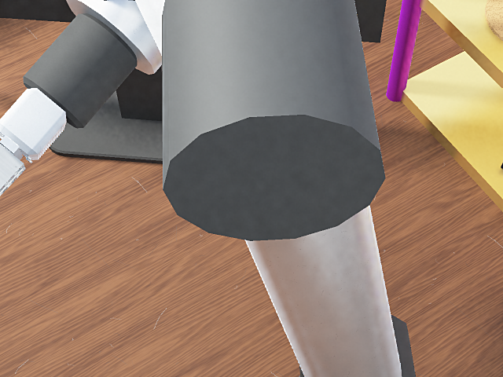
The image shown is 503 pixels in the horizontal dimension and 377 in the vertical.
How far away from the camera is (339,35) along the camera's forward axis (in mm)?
398

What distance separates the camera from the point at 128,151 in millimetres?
1015

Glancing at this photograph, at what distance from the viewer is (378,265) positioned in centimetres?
55.7

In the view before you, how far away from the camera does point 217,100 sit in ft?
1.218

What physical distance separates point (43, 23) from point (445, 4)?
515 millimetres

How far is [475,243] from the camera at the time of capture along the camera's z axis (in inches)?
37.54

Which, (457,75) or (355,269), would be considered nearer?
(355,269)

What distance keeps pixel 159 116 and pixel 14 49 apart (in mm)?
226

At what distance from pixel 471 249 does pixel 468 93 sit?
0.200 meters

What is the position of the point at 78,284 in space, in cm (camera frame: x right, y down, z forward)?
(-17.9, 10.0, 93.2)

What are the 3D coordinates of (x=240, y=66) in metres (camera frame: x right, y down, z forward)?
(-0.005, -0.051, 0.375)

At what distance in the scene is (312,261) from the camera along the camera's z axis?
1.616 ft

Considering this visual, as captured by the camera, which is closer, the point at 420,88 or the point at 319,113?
the point at 319,113

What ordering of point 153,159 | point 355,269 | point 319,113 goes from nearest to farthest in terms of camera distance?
point 319,113, point 355,269, point 153,159

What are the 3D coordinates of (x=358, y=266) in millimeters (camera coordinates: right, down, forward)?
(62, 45, 520)

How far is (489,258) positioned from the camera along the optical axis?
0.944m

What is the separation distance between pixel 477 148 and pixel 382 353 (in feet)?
1.428

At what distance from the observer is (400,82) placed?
3.395ft

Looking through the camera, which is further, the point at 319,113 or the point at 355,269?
the point at 355,269

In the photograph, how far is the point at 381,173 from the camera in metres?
0.397

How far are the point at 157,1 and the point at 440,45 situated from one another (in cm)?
68.2

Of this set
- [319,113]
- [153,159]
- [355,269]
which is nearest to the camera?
[319,113]

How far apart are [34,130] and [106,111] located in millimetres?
495
